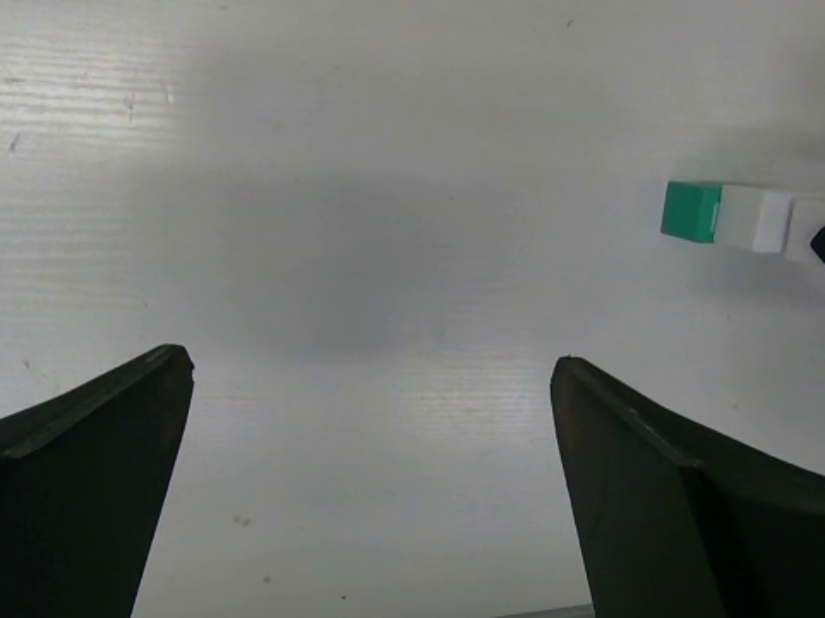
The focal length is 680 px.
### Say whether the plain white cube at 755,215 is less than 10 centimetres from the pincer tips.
no

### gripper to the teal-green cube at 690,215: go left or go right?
right

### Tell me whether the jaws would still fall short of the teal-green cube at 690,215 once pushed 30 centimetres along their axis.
no

